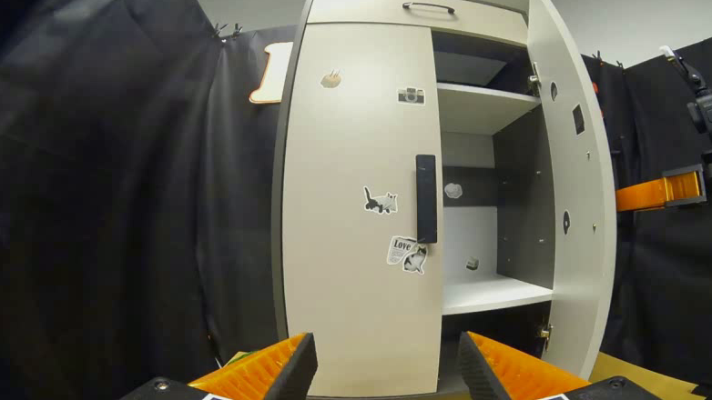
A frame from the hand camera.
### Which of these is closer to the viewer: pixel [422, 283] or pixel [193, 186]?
pixel [422, 283]

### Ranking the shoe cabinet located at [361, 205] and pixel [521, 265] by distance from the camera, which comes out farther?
pixel [521, 265]

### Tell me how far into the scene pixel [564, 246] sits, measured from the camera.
0.406 m

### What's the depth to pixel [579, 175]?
0.357 m

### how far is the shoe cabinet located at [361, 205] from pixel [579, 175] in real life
0.350 m

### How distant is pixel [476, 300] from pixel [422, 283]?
0.137 m

